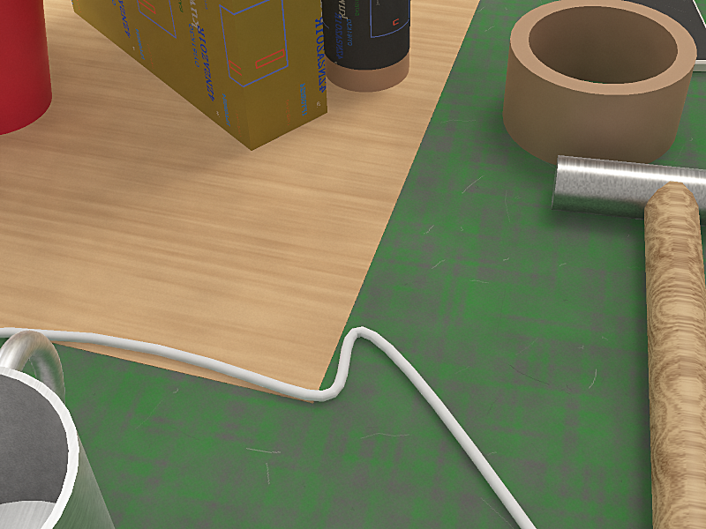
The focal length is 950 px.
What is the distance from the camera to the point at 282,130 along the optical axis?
1.704ft

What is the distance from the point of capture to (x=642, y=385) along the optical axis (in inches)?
15.48

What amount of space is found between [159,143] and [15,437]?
23.1cm

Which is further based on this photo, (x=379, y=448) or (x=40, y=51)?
(x=40, y=51)

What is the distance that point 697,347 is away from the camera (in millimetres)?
375

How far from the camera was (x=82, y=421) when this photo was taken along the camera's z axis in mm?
388

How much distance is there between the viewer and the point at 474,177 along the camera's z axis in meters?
0.493

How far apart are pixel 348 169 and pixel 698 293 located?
0.190m

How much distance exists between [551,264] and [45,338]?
0.231m

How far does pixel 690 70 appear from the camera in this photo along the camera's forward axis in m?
0.474

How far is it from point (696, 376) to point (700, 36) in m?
0.284

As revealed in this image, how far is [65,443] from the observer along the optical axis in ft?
1.017

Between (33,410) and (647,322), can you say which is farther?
(647,322)

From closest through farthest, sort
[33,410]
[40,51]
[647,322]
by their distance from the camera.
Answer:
[33,410] → [647,322] → [40,51]

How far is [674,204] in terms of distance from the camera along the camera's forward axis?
43.6cm

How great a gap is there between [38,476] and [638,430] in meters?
0.231

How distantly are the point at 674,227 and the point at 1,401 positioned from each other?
290 mm

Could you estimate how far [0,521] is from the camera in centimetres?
35.1

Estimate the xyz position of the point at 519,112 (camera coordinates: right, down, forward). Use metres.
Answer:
(0.088, -0.080, 0.500)

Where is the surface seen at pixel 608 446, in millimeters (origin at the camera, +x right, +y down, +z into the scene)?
(100, 72, 372)

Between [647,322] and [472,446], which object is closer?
[472,446]

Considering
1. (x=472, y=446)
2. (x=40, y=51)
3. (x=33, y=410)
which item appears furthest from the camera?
(x=40, y=51)

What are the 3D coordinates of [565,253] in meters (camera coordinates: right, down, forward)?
(0.101, -0.005, 0.451)
